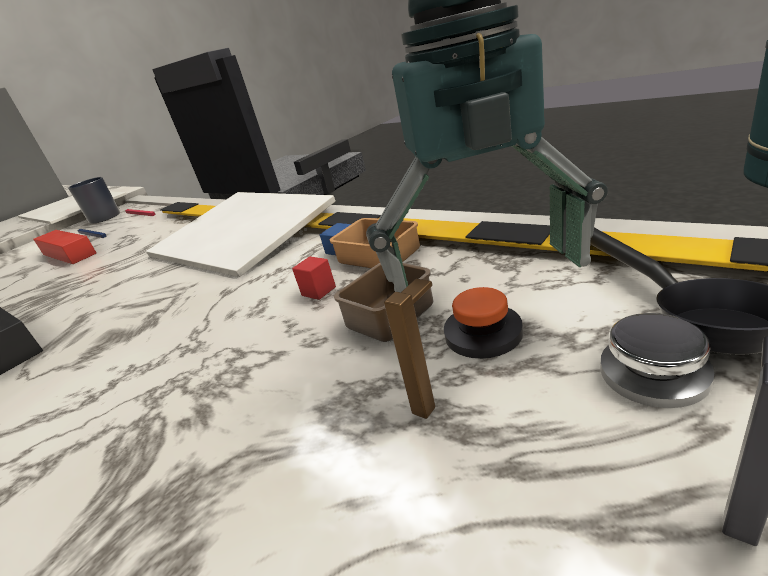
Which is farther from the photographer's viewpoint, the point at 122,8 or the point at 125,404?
the point at 122,8

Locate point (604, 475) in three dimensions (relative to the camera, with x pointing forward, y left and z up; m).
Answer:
(0.333, -0.165, -0.141)

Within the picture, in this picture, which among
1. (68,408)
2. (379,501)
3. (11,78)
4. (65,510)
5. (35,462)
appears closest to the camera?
(379,501)

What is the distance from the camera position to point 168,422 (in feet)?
1.617

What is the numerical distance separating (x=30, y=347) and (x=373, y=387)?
58.7cm

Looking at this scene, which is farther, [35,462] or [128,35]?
[128,35]

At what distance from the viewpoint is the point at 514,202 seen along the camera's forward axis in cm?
278.2

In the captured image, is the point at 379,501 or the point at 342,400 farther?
the point at 342,400

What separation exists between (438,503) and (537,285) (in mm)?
324

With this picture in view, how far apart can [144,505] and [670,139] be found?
12.427ft

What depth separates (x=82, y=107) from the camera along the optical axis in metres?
3.480

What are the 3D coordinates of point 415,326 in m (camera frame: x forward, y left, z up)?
(0.375, -0.027, -0.033)

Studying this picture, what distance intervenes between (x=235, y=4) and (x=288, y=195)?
436.3 cm

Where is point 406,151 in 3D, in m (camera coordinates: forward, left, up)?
(4.550, -0.231, 1.400)

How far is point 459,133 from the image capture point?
353 mm

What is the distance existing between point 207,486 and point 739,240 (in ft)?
2.088

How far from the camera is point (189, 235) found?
0.999 metres

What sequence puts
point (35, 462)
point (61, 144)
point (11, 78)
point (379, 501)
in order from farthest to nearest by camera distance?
point (61, 144), point (11, 78), point (35, 462), point (379, 501)

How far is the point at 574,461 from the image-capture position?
1.141ft

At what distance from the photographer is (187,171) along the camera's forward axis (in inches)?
165.77

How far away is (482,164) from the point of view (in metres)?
3.610

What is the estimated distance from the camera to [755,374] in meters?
0.382

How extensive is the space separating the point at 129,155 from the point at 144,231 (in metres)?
3.169
